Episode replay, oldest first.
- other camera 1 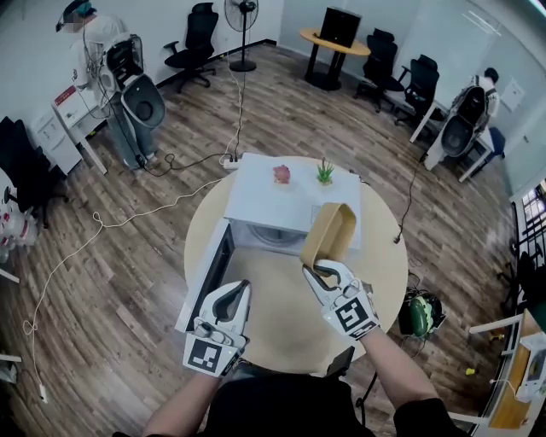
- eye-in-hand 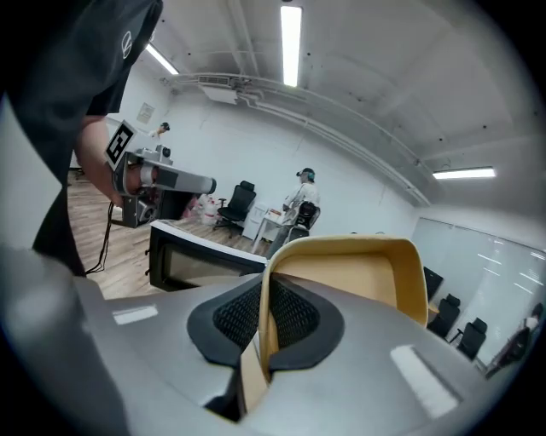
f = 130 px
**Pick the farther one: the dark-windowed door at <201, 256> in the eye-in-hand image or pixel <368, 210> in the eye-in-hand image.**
Pixel <368, 210> in the eye-in-hand image.

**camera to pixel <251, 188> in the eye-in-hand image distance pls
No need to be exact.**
The camera is 283 cm from pixel <251, 188> in the eye-in-hand image.

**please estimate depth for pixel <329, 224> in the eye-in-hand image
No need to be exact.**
Close to 290 cm.

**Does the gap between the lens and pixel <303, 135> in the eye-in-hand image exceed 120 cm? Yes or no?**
yes

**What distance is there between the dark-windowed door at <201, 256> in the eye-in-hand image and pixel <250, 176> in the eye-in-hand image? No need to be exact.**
Looks like 286 cm.

